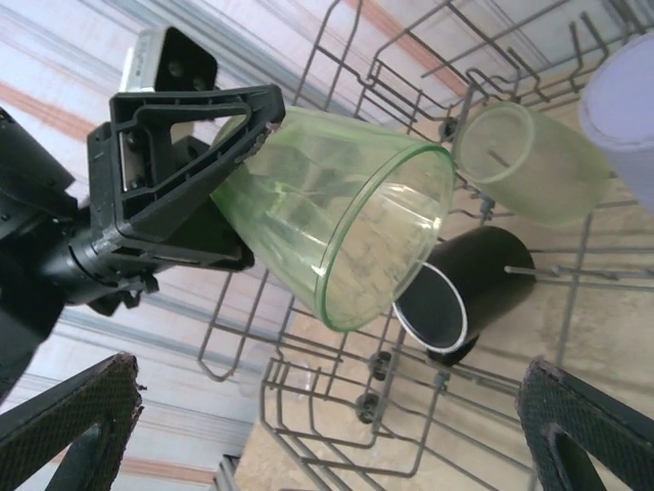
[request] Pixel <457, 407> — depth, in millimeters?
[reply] 403 millimeters.
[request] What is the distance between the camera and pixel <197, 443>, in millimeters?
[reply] 788 millimeters.
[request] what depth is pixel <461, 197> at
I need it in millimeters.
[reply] 517 millimeters.
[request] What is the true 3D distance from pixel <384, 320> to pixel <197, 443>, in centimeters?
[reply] 50.0 centimeters.
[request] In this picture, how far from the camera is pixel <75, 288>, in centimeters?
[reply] 24.5 centimeters.
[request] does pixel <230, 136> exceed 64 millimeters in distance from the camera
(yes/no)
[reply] Yes.
